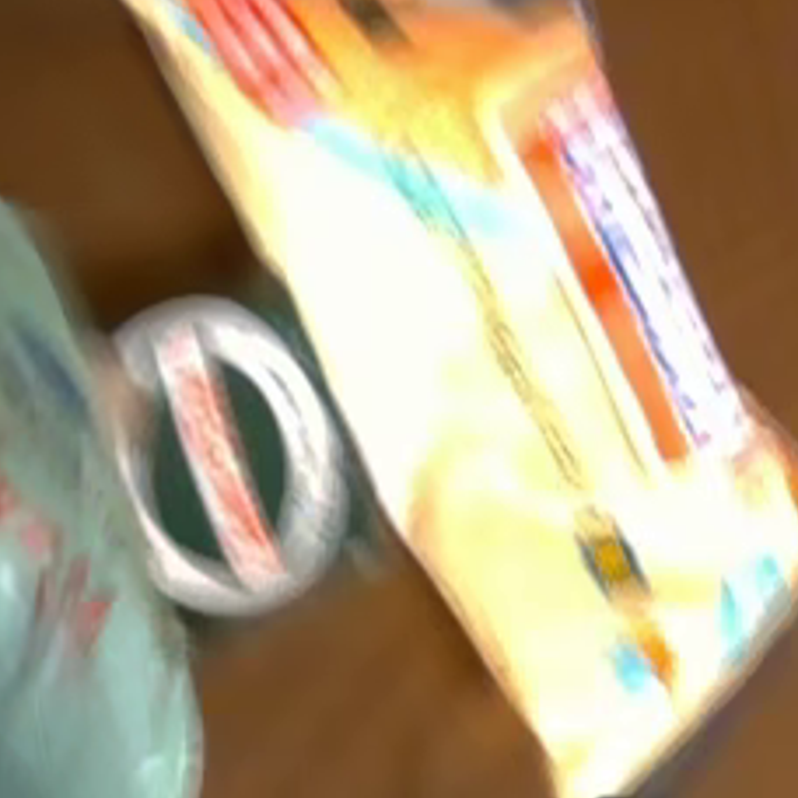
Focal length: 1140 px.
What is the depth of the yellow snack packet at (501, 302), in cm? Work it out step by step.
True span ≈ 7.9 cm
Endpoints: (334, 391), (659, 219)
Apparent span = √((659 − 334)² + (391 − 219)²) = 368 px
Distance = focal length × true span / apparent span = 1140 × 7.9 / 368 = 24.5 cm
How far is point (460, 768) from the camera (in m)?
0.291
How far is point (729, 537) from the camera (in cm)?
25.6
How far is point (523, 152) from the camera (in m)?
0.237
